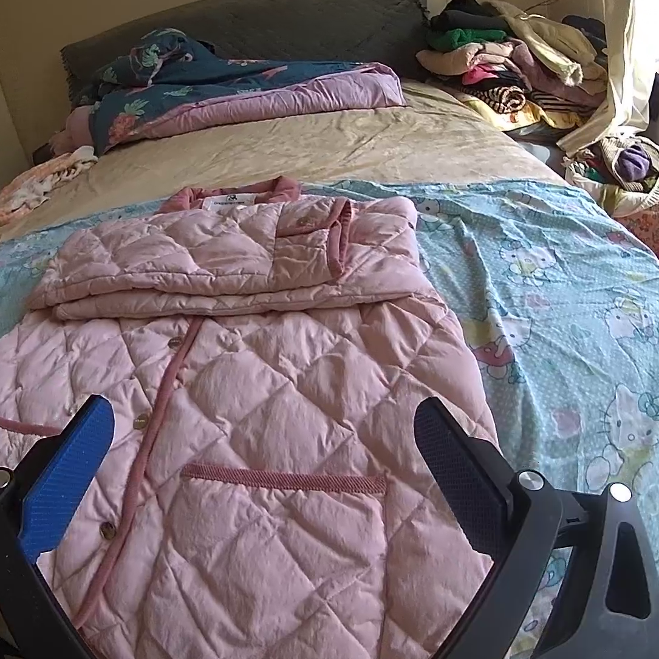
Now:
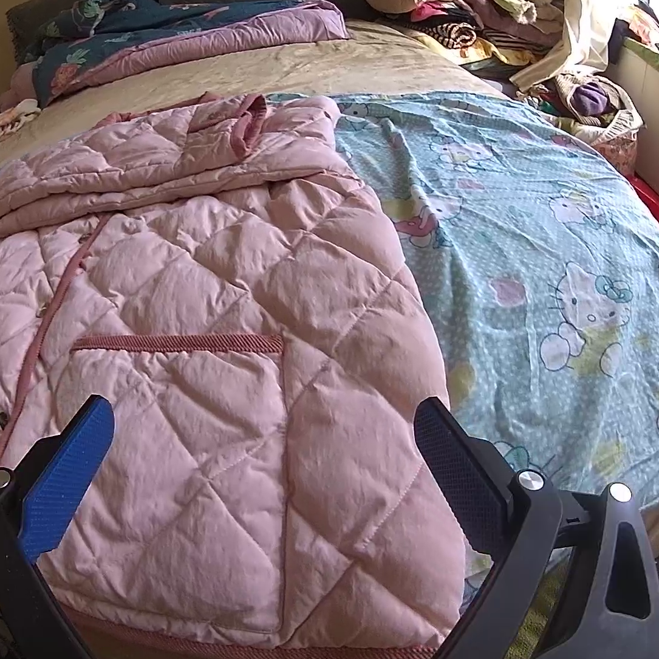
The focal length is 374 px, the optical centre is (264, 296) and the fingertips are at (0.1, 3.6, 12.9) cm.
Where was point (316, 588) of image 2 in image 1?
out of view
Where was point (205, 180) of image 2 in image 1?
[300, 298]
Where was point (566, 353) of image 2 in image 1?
[606, 474]
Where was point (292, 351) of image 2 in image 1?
[394, 491]
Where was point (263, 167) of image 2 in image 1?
[358, 290]
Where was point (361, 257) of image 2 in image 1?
[452, 401]
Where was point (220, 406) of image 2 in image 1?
[336, 542]
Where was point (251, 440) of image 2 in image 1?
[361, 568]
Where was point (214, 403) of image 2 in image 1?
[331, 539]
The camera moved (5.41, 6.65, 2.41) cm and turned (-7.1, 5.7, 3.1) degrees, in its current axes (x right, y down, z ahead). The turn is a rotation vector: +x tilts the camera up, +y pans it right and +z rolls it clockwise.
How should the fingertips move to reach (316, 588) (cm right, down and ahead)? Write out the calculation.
In image 1: out of view, so can't triangulate
Depth ≈ 12.4 cm
Right of the camera ≈ 2.2 cm
Down from the camera ≈ 12.7 cm
Offset = (right, down, depth) - fingertips = (2.2, 12.7, 12.4) - (0.1, 3.6, 12.9) = (2.1, 9.1, -0.5) cm
Is that point where the fingertips would close? no
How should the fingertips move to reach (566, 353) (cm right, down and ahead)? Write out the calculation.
In image 1: (606, 474)
Lens distortion: too large to triangulate
Depth ≈ 20.0 cm
Right of the camera ≈ 21.7 cm
Down from the camera ≈ 4.1 cm
Offset = (right, down, depth) - fingertips = (21.7, 4.1, 20.0) - (0.1, 3.6, 12.9) = (21.6, 0.5, 7.1) cm
Is that point where the fingertips would close? no
